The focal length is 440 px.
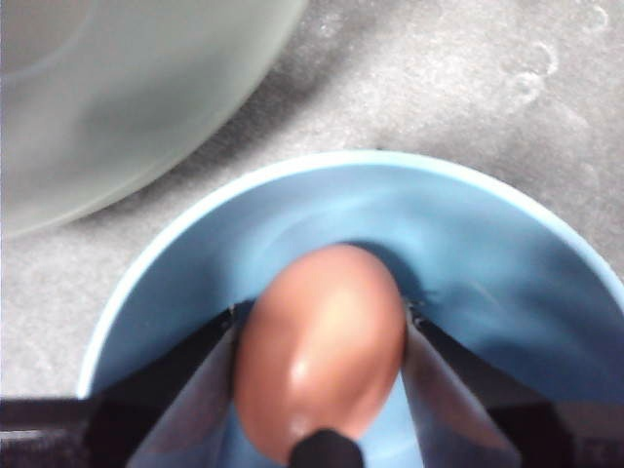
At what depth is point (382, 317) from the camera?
0.11 metres

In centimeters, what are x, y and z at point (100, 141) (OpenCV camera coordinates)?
(-5.3, -2.2, 10.8)

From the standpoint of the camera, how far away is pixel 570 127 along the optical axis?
15.0cm

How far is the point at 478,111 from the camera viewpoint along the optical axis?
152mm

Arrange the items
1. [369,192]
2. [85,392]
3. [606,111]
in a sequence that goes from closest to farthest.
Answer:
[85,392], [369,192], [606,111]

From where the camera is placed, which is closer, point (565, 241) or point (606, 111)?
point (565, 241)

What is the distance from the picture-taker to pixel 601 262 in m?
0.09

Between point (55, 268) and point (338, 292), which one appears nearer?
point (338, 292)

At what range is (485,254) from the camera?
0.370 feet

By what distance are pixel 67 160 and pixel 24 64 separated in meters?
0.07

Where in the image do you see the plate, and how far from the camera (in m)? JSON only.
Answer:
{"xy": [468, 245], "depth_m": 0.114}

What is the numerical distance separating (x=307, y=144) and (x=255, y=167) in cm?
2.0

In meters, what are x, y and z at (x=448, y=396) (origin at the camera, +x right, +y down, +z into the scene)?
(0.027, 0.035, 0.094)

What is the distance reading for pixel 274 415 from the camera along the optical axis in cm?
10.1

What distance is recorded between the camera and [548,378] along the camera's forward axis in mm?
106

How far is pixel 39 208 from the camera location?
0.360 ft

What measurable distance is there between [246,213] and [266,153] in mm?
52

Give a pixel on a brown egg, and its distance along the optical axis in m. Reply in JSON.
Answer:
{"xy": [322, 341], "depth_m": 0.103}

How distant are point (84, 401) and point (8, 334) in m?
0.12
